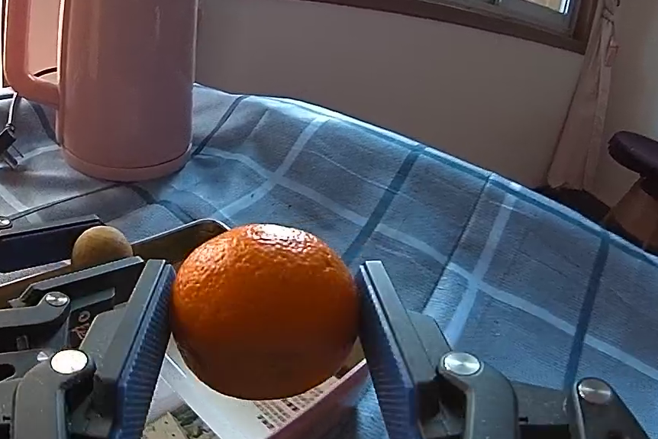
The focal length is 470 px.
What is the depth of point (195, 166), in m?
0.47
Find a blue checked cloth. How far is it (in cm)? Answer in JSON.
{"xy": [520, 280], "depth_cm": 32.9}
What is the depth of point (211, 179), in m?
0.45
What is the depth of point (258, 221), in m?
0.39
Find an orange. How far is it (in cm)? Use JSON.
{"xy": [262, 301], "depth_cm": 9.5}
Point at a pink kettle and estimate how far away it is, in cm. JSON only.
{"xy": [117, 91], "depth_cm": 40.5}
